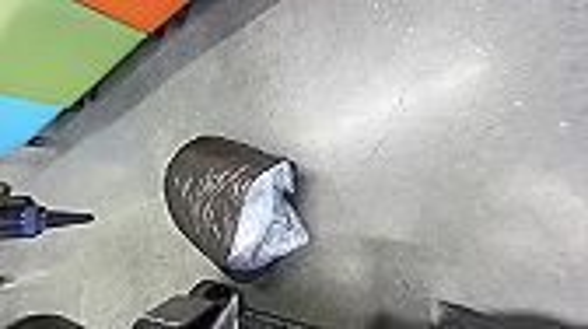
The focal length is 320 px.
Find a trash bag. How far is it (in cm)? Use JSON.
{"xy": [229, 183], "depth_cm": 67.7}
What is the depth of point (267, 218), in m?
0.69
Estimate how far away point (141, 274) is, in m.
1.14
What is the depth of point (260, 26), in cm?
91.9
